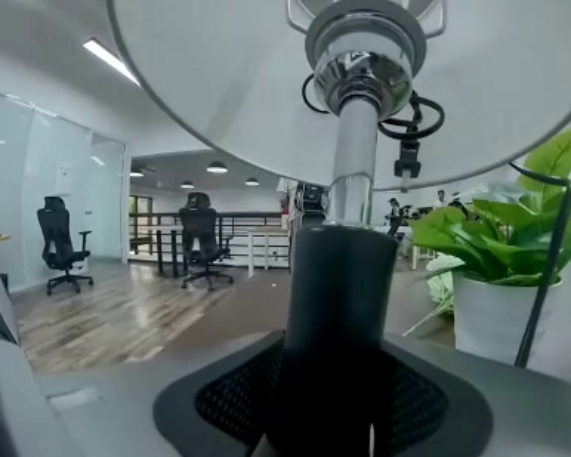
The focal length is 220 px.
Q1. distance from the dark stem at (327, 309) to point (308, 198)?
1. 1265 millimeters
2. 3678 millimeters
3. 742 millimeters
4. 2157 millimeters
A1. 4

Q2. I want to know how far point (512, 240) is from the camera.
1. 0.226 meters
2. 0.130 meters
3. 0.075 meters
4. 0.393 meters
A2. 2

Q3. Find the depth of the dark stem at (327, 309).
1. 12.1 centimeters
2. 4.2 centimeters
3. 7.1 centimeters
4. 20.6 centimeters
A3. 3

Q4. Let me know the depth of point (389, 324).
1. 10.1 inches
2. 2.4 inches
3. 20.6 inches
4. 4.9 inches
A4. 1

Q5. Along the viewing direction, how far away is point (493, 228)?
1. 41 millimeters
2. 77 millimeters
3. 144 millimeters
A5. 3

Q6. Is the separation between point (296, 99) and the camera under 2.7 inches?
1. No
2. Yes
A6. 1

